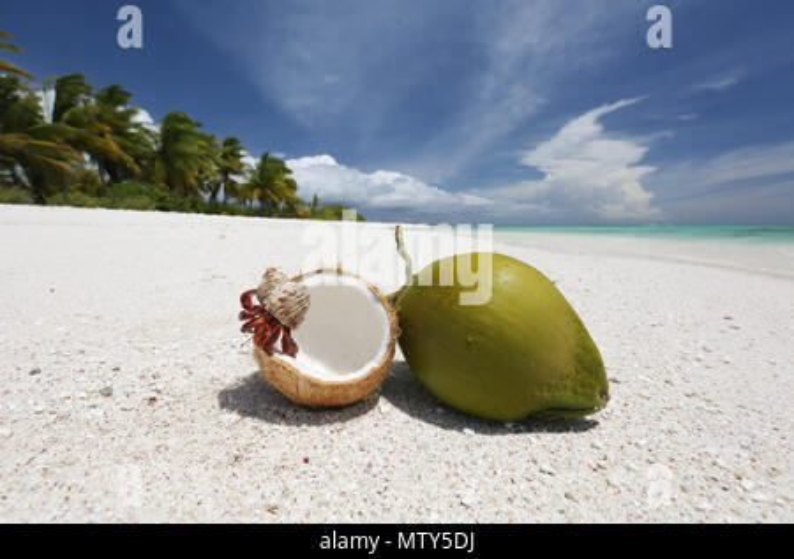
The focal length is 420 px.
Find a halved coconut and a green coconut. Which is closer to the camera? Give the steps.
Halved coconut: pixel (336, 342), depth: about 44.6 cm
Green coconut: pixel (500, 342), depth: about 34.5 cm
Compare the depths: 34.5 < 44.6
Closer to the camera: green coconut
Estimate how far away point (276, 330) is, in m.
0.366
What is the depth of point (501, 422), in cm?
37.8
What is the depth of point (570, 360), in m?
0.362
